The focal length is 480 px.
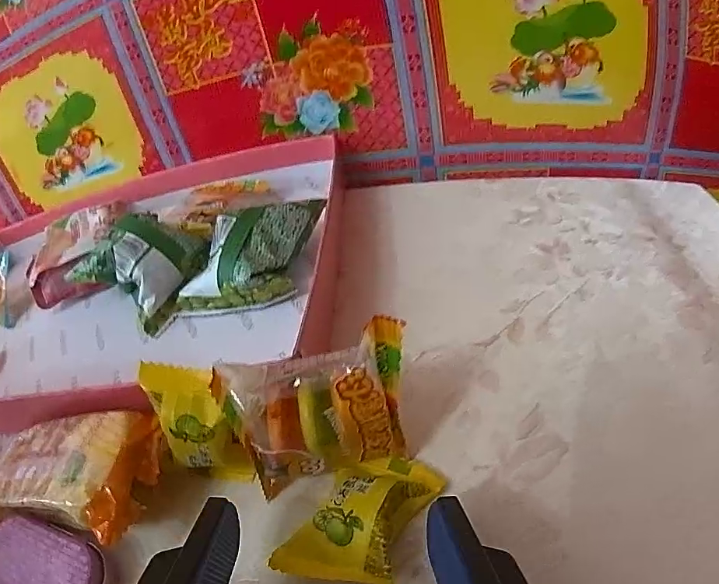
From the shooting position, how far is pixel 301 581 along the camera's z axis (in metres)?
0.114

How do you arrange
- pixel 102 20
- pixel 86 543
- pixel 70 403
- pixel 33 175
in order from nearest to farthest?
pixel 86 543, pixel 70 403, pixel 102 20, pixel 33 175

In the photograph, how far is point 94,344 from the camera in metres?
0.209

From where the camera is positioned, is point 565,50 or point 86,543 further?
point 565,50

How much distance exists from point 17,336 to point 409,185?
0.248m

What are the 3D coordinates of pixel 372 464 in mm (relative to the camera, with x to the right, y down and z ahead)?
(4, 49, 130)

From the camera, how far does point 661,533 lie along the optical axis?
4.06 inches

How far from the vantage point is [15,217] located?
0.294 metres

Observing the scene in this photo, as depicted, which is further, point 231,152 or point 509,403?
point 231,152

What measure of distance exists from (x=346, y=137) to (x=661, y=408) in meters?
0.211

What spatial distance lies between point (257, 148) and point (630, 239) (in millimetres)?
205

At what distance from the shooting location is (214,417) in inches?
4.91

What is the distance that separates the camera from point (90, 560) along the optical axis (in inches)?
4.35

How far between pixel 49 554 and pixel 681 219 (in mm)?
312

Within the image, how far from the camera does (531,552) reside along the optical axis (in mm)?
110

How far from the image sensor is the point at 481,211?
23.7 cm

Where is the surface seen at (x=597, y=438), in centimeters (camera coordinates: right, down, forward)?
(7.5, 4.2, 13.1)

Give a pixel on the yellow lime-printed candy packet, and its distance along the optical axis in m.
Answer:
(355, 525), 0.109 m
